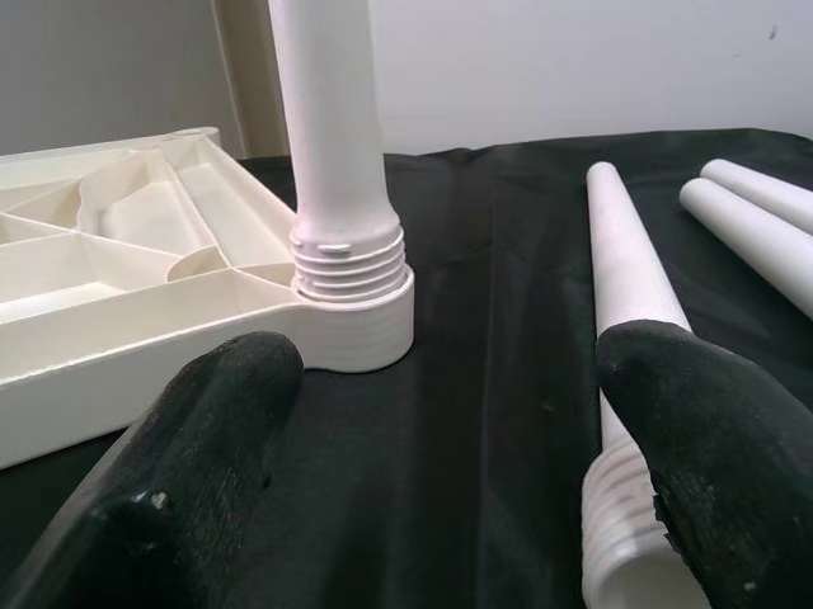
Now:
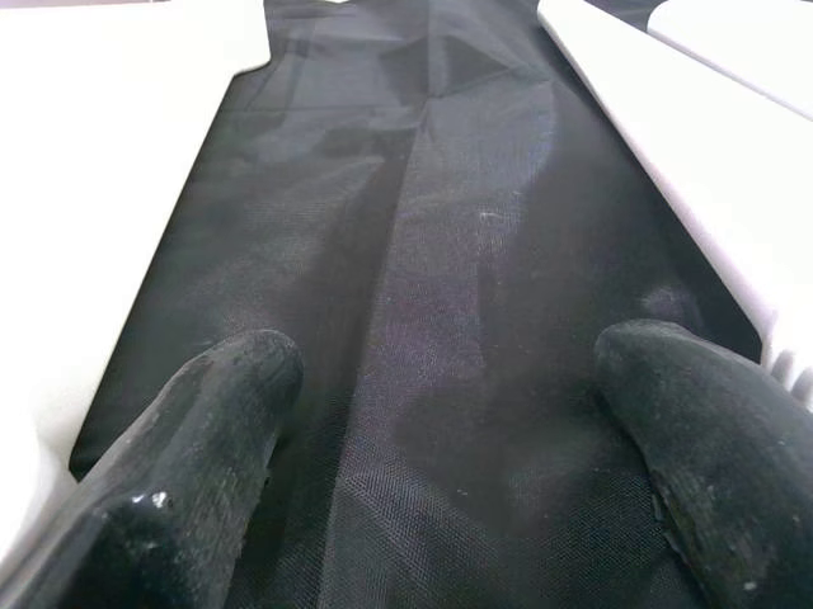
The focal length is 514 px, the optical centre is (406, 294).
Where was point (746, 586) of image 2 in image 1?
on the gripper
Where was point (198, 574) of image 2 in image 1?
on the gripper
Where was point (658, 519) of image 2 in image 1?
on the gripper
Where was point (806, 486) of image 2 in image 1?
on the gripper
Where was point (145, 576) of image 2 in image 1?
on the gripper
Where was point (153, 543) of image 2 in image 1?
on the gripper
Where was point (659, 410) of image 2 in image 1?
on the gripper
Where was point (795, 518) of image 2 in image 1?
on the gripper
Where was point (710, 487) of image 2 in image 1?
on the gripper
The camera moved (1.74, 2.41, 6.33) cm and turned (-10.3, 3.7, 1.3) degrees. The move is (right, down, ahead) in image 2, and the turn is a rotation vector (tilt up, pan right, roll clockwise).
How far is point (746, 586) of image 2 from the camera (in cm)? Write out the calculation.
Same point in image 1: it moves with the camera, so can't triangulate
Depth ≈ 5.9 cm
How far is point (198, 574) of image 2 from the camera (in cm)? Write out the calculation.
Same point in image 1: it moves with the camera, so can't triangulate
Depth ≈ 5.9 cm
